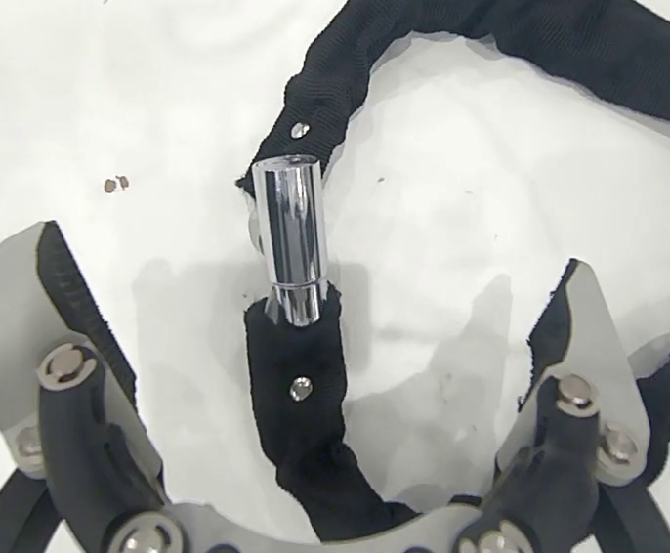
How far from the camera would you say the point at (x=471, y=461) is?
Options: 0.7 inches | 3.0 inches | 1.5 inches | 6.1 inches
6.1 inches
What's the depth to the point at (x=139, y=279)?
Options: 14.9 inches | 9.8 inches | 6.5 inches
6.5 inches
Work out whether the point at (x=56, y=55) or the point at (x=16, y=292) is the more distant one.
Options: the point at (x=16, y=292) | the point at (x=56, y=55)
the point at (x=56, y=55)
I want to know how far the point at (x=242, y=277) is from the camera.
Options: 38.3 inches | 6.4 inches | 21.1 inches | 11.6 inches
6.4 inches
